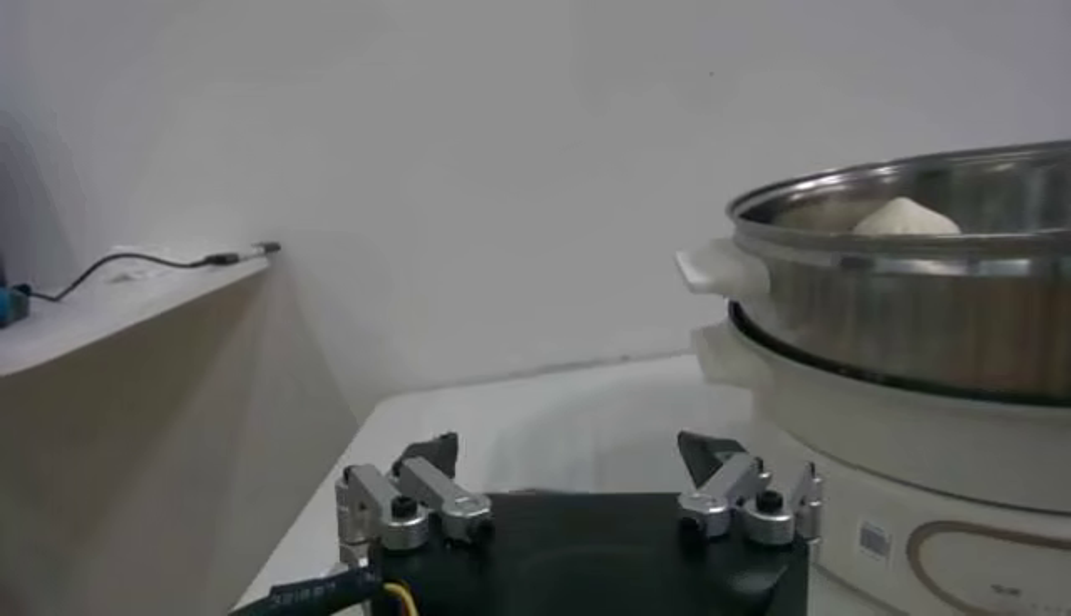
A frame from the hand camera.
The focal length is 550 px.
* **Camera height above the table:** 12 inches.
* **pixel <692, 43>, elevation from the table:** 14 inches.
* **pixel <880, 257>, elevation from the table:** 9 inches.
